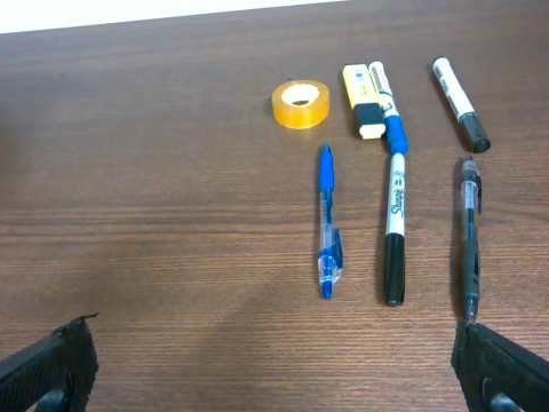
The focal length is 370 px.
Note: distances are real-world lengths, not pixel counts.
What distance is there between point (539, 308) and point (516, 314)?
0.049ft

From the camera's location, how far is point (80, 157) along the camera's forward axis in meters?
0.351

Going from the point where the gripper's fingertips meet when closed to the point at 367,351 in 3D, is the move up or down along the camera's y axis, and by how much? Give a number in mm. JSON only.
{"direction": "down", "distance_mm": 48}

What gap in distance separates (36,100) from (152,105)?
15.1 centimetres

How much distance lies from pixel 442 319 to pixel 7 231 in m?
0.327

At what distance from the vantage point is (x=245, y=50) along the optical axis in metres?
0.462

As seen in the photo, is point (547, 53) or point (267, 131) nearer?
point (267, 131)

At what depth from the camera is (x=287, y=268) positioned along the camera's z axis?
0.824ft

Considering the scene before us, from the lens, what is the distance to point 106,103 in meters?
0.411

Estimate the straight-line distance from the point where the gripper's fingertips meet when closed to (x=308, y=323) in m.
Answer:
0.136

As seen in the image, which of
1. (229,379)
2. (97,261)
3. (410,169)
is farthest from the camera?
(410,169)

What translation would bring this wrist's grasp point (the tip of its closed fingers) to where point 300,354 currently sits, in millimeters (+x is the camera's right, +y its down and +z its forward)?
(14, 51, 118)

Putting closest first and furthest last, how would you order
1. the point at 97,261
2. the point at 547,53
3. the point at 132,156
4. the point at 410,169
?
the point at 97,261
the point at 410,169
the point at 132,156
the point at 547,53

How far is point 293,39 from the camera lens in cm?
47.2

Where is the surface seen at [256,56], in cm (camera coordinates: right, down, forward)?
(-2.1, -18.2, 45.0)

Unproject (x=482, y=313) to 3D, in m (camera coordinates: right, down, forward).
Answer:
(0.124, 0.064, 0.218)

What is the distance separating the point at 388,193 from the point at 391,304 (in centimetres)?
9.6

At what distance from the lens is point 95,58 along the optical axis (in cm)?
48.7

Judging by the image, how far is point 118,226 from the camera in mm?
290

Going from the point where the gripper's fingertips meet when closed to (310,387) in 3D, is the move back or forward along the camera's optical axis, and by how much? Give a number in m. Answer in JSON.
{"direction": "forward", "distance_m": 0.106}

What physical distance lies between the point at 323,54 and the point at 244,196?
0.238 metres

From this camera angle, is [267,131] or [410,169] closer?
[410,169]

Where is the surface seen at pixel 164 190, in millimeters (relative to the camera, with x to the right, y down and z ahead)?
(-92, -13, 311)

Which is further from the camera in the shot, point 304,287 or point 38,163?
point 38,163

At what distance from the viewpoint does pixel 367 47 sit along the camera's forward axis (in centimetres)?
44.1

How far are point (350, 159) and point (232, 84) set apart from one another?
0.579 feet

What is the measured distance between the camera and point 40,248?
282 mm
